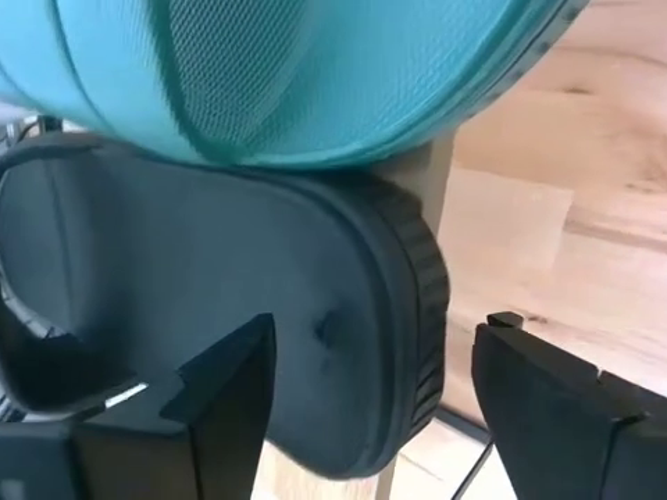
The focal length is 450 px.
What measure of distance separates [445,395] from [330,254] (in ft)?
0.757

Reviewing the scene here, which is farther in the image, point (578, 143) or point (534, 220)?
point (534, 220)

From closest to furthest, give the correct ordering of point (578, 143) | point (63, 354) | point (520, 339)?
point (520, 339) → point (63, 354) → point (578, 143)

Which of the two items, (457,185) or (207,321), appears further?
(457,185)

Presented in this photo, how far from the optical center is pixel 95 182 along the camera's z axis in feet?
0.473

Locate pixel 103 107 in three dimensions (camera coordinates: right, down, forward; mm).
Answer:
(-45, -28, 87)

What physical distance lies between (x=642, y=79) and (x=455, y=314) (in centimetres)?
15.0

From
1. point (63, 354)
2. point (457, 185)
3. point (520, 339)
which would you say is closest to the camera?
point (520, 339)

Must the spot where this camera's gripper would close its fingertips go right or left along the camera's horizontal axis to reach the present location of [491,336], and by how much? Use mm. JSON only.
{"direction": "right", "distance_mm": 22}

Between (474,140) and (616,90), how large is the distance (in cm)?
6.6

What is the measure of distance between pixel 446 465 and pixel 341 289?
266 millimetres

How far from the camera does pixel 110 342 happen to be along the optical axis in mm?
169

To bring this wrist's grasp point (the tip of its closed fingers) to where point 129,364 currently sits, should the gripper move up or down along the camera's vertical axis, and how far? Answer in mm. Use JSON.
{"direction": "down", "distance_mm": 23}

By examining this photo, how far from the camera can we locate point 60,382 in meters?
0.172

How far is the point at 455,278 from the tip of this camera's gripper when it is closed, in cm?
16.9

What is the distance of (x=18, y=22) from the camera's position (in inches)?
3.20

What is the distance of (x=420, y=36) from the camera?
6.9 centimetres

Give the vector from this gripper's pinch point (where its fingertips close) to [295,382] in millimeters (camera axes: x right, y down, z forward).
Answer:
(-19, 13, 2)

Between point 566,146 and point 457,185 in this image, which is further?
point 457,185

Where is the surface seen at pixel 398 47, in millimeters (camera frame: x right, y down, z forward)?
(10, -32, 71)

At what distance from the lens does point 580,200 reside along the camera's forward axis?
0.214 m

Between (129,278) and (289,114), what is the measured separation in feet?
0.305

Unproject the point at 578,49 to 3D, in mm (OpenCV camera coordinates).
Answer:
(108, -88, 199)

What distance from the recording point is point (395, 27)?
7.0 cm

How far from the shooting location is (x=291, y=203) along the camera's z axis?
0.321 feet

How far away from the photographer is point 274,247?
10.5cm
